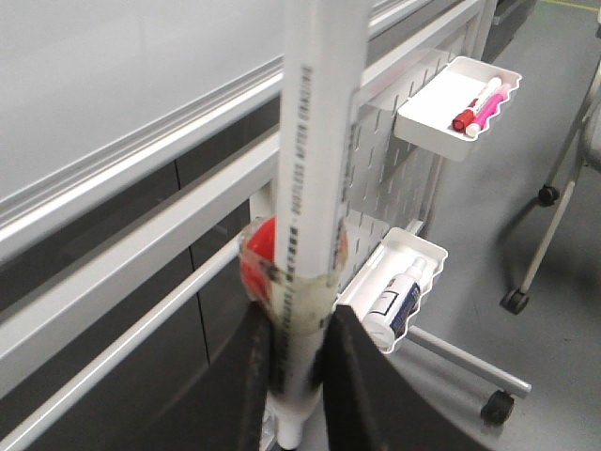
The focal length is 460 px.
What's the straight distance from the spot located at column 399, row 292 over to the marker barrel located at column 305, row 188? My estimate is 470 mm.
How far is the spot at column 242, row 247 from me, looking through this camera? Somewhere near 116 mm.
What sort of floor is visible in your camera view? A plain, smooth grey floor
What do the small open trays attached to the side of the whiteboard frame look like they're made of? White plastic
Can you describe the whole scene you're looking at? A long white object is held upright close to the camera, with dark gripper fingers at the bottom and a patch of red near its lower part. Behind it, a pale frame with rails runs diagonally and carries two small white trays, one with red and pink markers and the other with a white bottle that has a dark label. Black casters and metal legs stand on the grey floor to the right.
